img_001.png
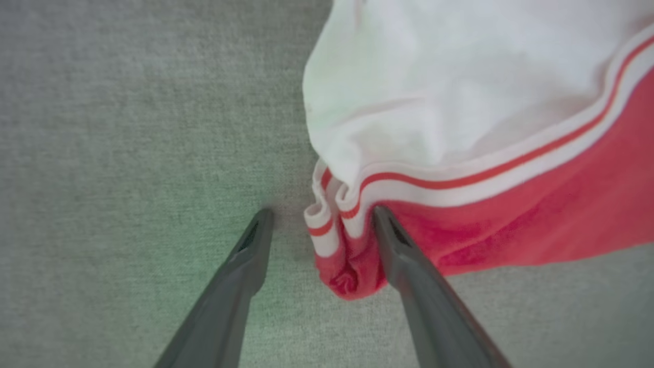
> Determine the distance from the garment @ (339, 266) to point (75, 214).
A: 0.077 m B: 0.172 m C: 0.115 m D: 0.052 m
C
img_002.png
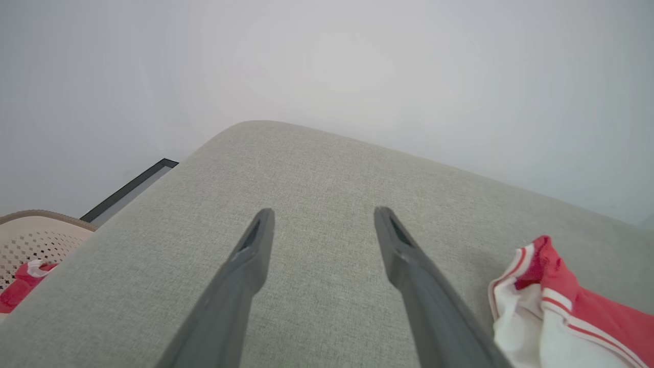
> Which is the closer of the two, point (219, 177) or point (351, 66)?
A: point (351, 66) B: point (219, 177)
B
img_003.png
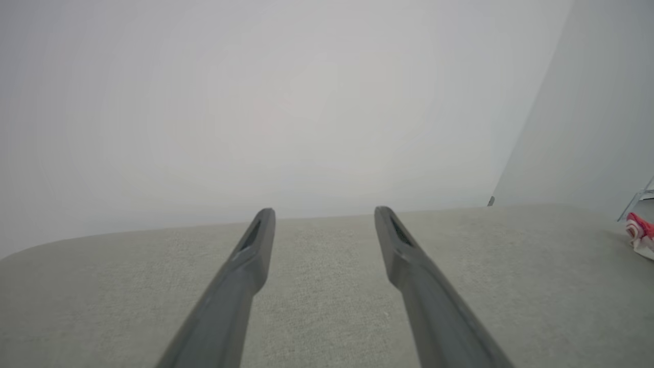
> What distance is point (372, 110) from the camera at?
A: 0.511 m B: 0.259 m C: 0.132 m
A
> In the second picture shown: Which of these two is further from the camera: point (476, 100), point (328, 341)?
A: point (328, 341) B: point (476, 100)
B
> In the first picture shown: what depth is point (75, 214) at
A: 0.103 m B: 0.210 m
A
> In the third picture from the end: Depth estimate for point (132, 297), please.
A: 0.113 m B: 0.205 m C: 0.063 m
A
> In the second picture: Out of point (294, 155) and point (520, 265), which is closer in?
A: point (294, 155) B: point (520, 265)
B
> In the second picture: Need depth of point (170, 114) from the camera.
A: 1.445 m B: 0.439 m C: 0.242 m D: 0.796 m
D
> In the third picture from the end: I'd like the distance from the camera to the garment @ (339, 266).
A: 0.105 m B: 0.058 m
A
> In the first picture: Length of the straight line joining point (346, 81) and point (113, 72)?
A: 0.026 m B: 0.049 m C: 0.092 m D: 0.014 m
C
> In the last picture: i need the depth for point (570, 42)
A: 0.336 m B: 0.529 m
B
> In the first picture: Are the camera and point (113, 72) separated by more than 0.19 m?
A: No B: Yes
A
